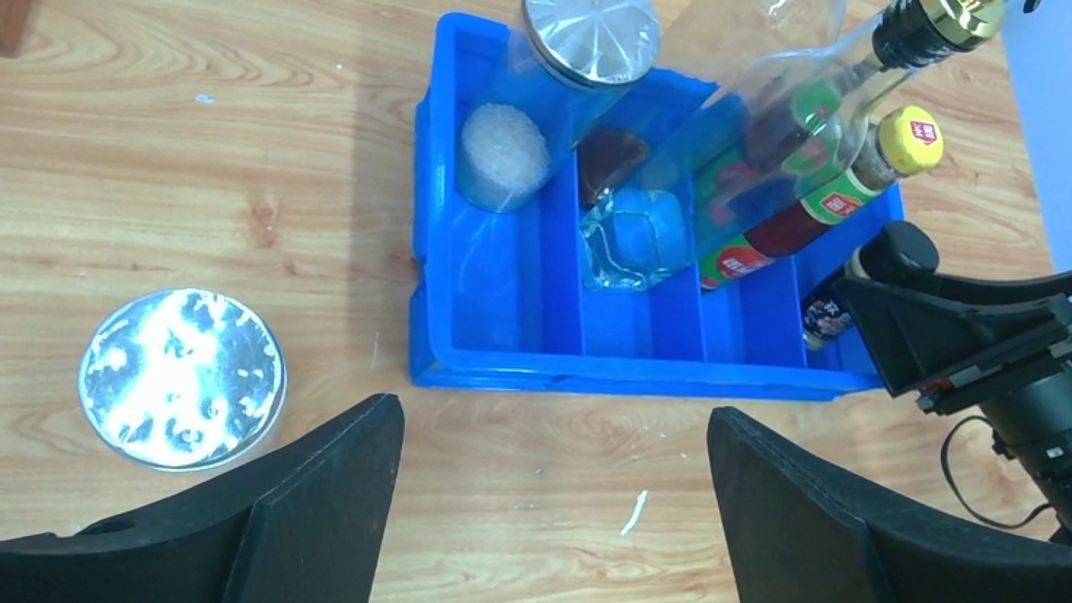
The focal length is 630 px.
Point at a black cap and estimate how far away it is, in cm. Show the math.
Position in the image: (897, 258)
Endpoints: (875, 280), (925, 233)
Span in pixels = √((925 − 875)² + (280 − 233)²) = 69 px
Actual span ≈ 4.4 cm
Depth = focal length × actual span ÷ span in pixels = 630 × 4.4 ÷ 69 = 40.2 cm
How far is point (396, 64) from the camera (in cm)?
41.4
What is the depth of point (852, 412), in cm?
51.0
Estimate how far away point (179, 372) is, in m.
0.19
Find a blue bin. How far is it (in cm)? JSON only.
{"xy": [516, 331], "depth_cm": 40.3}
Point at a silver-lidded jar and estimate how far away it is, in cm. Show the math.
Position in the image: (182, 372)
Endpoints: (182, 289), (182, 469)
Span in pixels = 469 − 289 = 180 px
Actual span ≈ 5.7 cm
Depth = focal length × actual span ÷ span in pixels = 630 × 5.7 ÷ 180 = 19.9 cm
